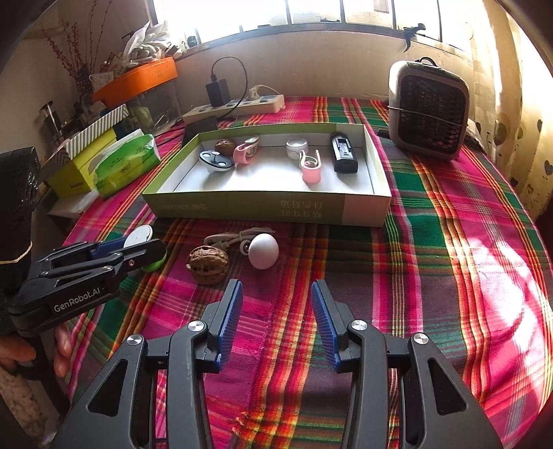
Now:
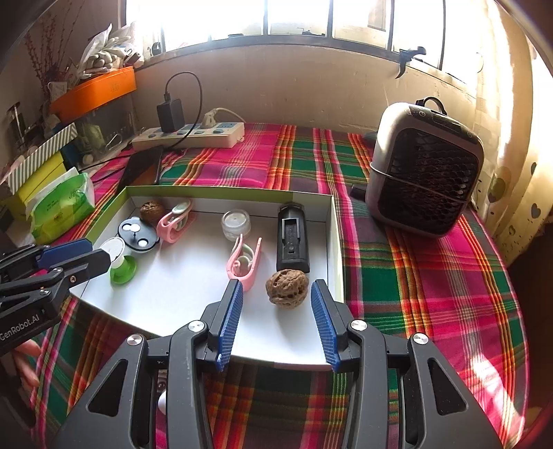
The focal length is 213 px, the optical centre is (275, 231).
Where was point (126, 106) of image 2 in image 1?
[169, 92]
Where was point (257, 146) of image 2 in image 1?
[298, 110]
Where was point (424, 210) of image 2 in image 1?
[432, 134]
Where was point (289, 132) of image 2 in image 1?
[321, 100]
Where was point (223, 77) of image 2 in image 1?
[258, 61]
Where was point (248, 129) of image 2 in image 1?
[286, 100]
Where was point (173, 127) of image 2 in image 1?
[222, 101]
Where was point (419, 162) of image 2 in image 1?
[420, 98]
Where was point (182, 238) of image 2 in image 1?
[253, 162]
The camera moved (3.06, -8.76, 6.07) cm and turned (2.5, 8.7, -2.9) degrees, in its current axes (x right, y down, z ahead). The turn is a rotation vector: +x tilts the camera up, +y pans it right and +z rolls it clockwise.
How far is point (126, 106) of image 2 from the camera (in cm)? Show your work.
Same point in image 1: (169, 92)
Lens distortion: too large to triangulate
Estimated depth ≈ 40.1 cm
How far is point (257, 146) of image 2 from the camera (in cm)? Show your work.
Same point in image 1: (298, 110)
Lens distortion: too large to triangulate
Estimated depth ≈ 35.1 cm
